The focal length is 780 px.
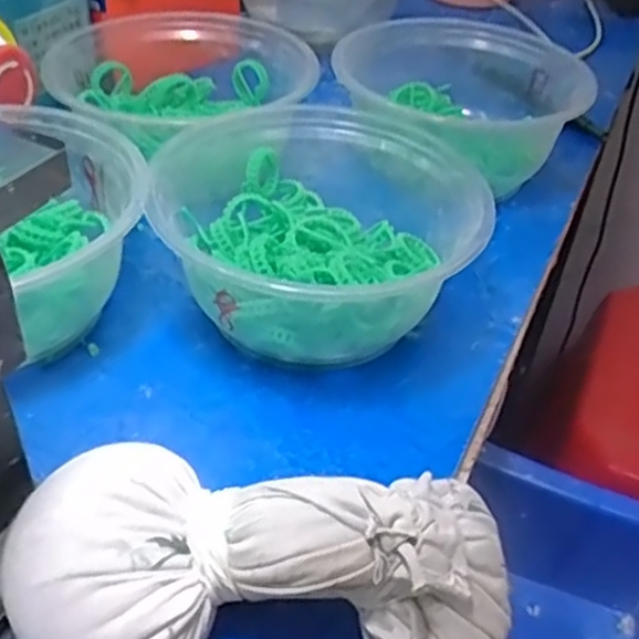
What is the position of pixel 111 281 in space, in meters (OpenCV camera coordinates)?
(-0.086, -0.016, 0.319)

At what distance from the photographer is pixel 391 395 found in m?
0.31

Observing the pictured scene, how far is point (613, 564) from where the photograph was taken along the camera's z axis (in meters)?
0.38

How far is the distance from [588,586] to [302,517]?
0.806ft

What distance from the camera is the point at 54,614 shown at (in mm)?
197

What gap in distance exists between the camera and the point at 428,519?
215 mm

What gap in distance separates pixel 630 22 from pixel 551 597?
473mm

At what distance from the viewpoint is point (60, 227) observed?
320 millimetres

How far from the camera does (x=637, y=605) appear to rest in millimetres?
385

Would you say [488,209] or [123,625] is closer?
[123,625]

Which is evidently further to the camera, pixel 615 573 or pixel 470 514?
pixel 615 573

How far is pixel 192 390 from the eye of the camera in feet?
0.99

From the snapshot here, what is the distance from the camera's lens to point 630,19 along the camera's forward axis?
635 mm

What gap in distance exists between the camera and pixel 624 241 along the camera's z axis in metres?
1.00

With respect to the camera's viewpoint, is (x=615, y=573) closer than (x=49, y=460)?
No

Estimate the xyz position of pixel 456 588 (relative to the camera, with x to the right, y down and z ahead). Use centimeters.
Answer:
(3.8, 7.4, 21.5)

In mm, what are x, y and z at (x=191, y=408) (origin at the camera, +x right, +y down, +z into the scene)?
(-48, 34, 295)

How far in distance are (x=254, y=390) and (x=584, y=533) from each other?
182 millimetres

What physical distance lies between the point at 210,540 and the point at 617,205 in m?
0.88

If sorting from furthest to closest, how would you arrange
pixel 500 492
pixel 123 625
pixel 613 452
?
pixel 613 452
pixel 500 492
pixel 123 625

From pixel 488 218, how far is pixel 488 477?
137mm

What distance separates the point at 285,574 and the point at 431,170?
0.20m

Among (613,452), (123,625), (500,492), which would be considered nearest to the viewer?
(123,625)
